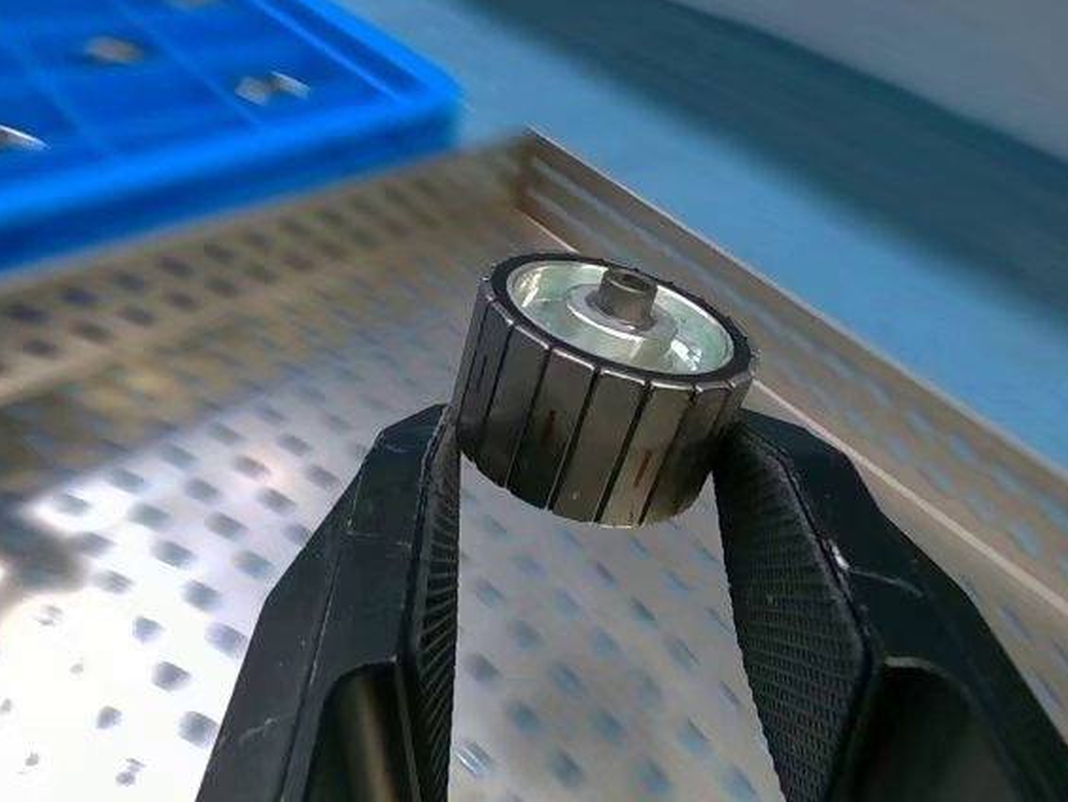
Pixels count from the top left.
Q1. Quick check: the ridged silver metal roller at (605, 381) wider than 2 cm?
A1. Yep.

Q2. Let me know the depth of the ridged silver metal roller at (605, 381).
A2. About 8.1 cm.

